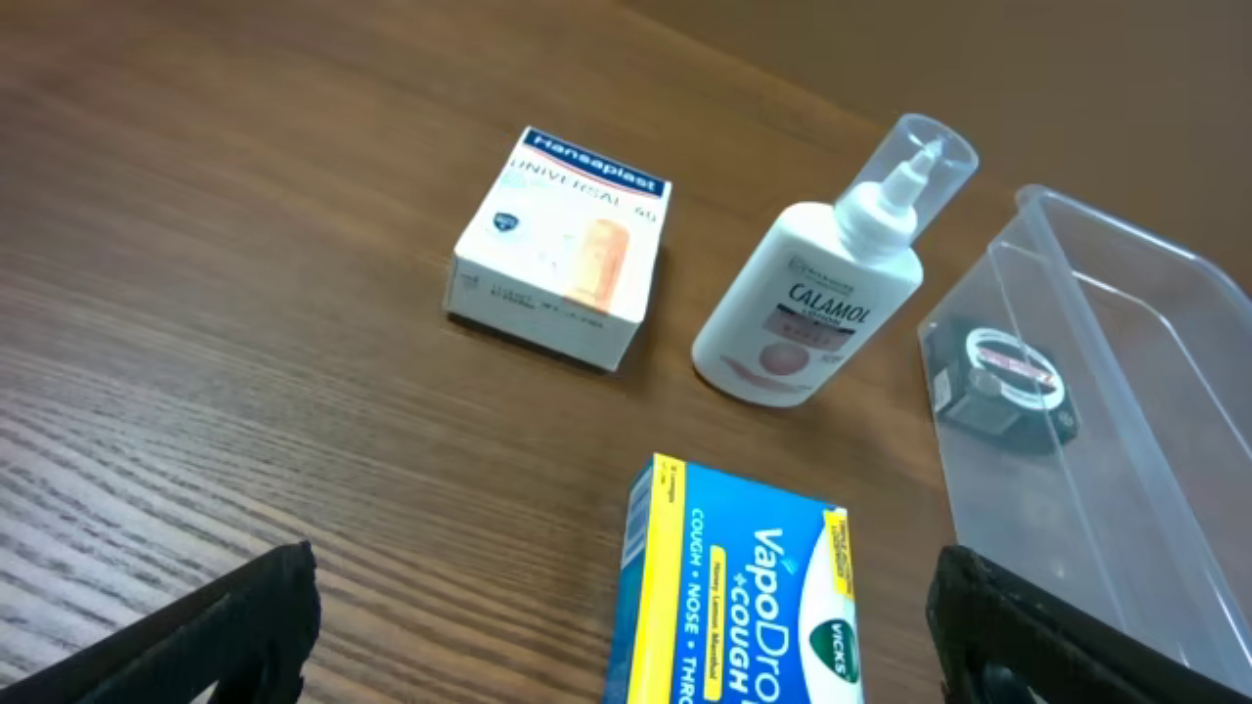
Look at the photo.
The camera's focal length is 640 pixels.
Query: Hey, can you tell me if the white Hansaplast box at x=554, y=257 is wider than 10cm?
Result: No.
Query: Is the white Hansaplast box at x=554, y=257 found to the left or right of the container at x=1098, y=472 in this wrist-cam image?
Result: Left.
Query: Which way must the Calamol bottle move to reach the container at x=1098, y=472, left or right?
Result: Right.
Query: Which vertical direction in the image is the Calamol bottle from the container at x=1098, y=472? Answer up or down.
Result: Up.
